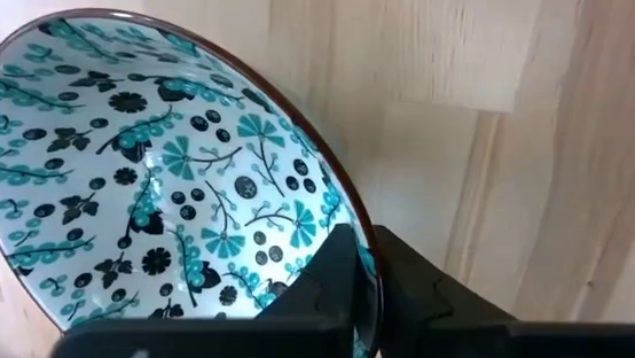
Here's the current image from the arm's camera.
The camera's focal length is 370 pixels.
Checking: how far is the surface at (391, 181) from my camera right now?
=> That's 0.134m.
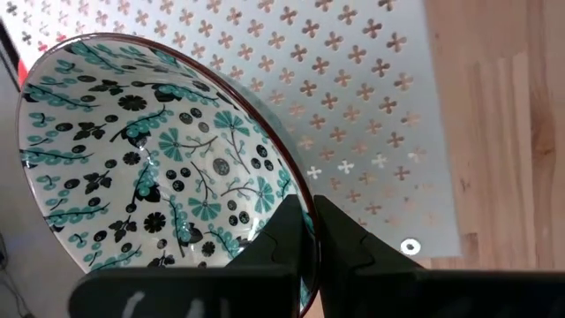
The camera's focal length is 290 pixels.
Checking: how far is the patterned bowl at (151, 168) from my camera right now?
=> That's 0.149m.
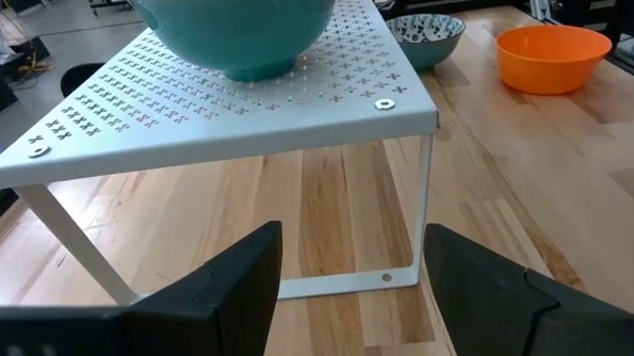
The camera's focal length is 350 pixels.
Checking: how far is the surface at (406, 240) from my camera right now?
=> That's 0.269m.
